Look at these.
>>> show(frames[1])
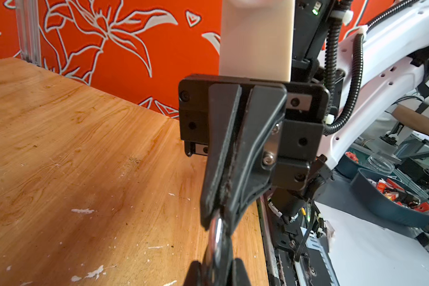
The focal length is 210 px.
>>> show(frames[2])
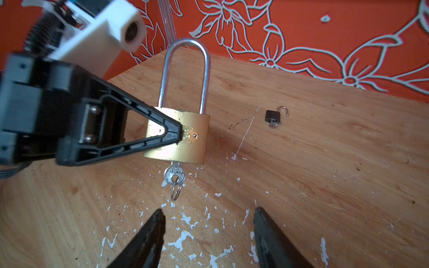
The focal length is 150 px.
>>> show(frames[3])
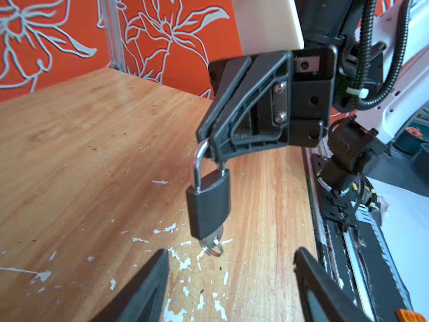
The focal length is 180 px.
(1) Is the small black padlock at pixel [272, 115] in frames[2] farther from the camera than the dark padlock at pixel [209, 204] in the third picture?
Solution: Yes
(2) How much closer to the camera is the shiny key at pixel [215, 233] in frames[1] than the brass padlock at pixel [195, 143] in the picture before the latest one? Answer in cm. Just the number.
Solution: 6.2
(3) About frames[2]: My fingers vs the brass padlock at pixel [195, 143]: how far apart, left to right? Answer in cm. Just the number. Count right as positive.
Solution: -1.1
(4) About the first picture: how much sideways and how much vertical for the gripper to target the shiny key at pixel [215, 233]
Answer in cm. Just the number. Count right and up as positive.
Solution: (+0.1, +2.7)
